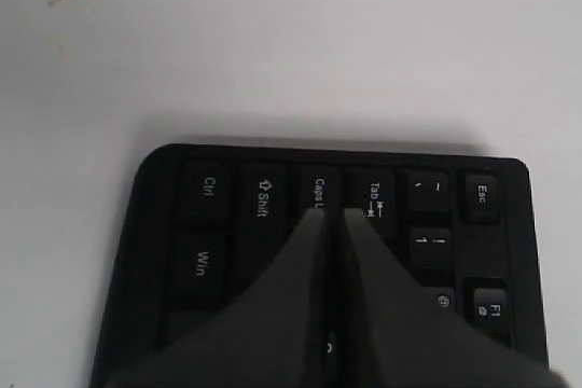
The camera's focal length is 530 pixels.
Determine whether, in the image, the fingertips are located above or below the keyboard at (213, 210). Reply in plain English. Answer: The fingertips appear below the keyboard at (213, 210) in the image.
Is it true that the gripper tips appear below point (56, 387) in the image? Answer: No.
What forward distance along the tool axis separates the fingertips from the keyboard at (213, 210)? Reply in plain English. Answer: Counting only the direction the gripper points, the keyboard is ahead of the jaw tips by 5.6 cm.
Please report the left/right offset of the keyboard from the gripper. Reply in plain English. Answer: Measured left/right from the fingertips, the keyboard sits 3.9 cm left.
